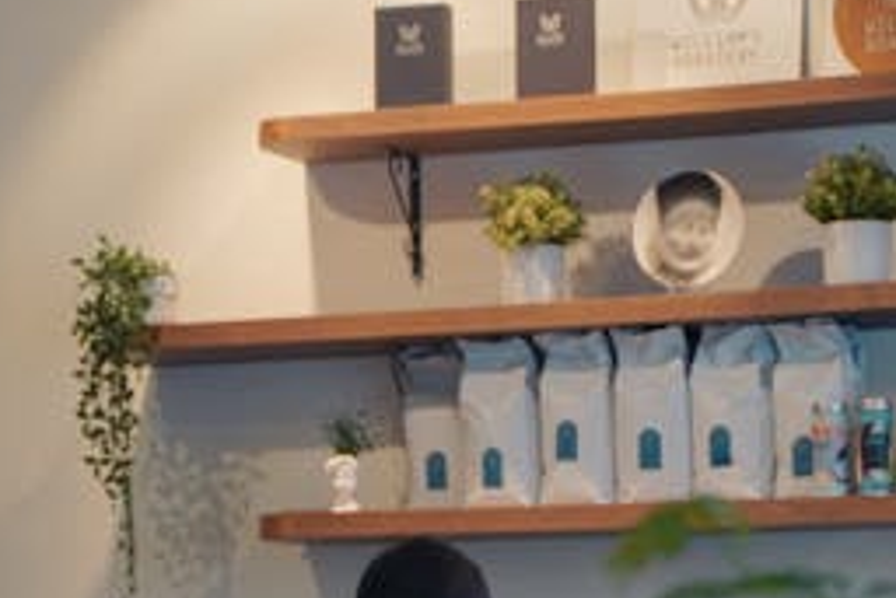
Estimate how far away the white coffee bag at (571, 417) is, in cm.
555.5
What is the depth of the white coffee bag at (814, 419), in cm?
539.5
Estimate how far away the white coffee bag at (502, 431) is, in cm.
559.4
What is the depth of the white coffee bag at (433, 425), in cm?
571.1
